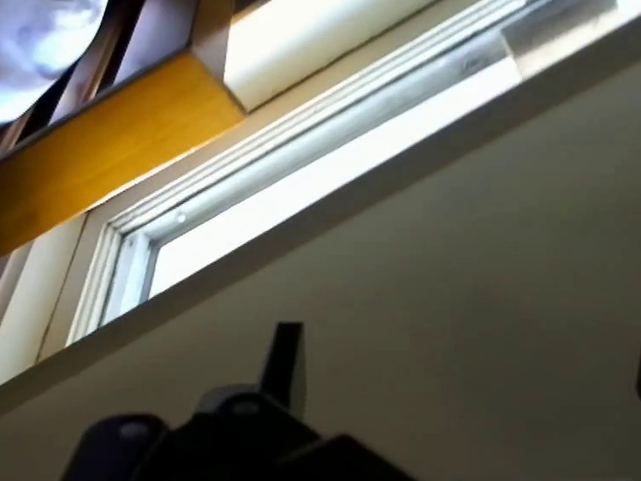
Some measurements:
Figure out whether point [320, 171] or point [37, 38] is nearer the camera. Point [37, 38]
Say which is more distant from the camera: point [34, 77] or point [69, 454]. Point [34, 77]
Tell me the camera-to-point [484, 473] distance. 21.4 cm
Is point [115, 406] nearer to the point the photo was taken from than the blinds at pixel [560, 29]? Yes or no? Yes
